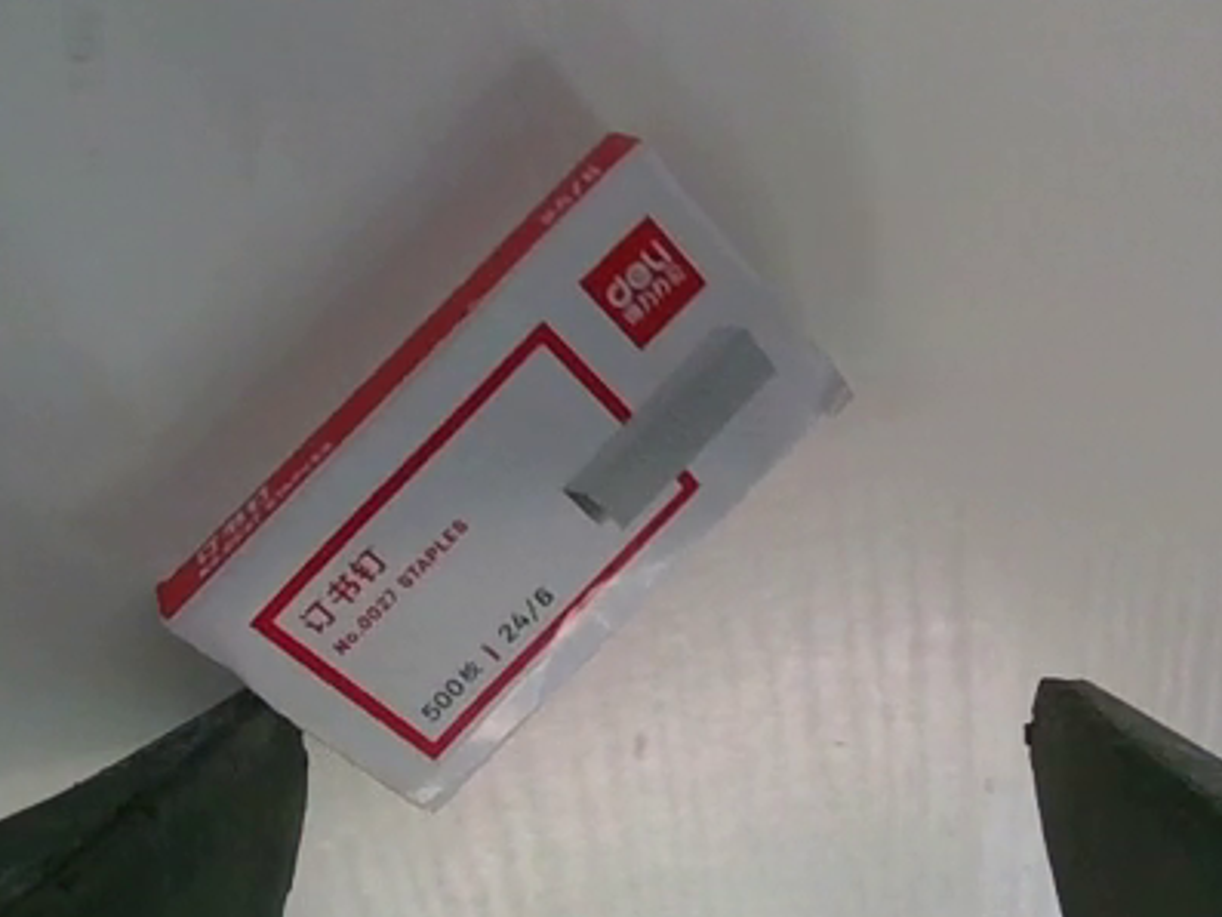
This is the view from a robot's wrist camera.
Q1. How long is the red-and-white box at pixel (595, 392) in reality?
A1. 6.6cm.

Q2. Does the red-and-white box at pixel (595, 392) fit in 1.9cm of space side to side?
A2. No.

